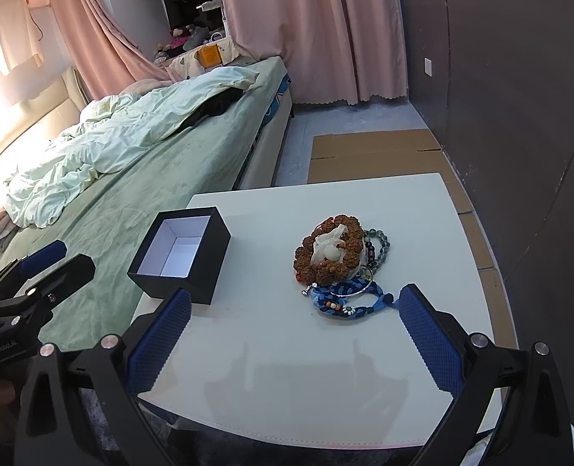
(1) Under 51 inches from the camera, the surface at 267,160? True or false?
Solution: true
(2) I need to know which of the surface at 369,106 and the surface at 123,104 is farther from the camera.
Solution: the surface at 369,106
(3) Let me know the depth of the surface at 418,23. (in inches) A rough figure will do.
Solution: 35 inches
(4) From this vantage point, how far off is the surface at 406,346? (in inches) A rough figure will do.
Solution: 9 inches
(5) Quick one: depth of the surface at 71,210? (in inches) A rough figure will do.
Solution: 25 inches
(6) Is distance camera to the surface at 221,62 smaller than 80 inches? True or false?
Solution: true
